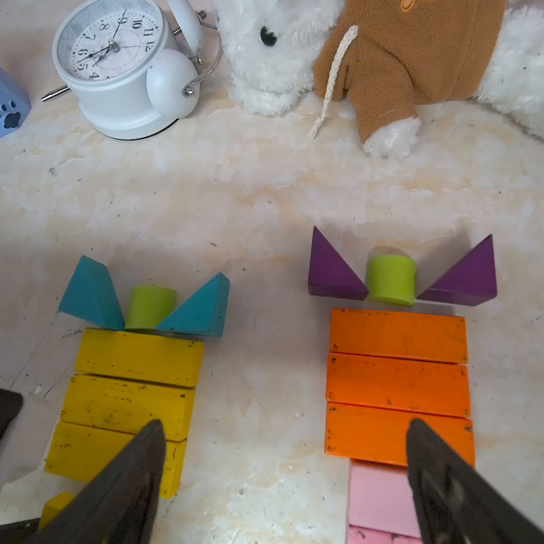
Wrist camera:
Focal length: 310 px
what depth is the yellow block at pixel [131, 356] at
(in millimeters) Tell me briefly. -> The yellow block at pixel [131, 356] appears at a camera distance of 222mm.
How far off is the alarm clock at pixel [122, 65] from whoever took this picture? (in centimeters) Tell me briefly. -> The alarm clock at pixel [122, 65] sits 26cm from the camera.
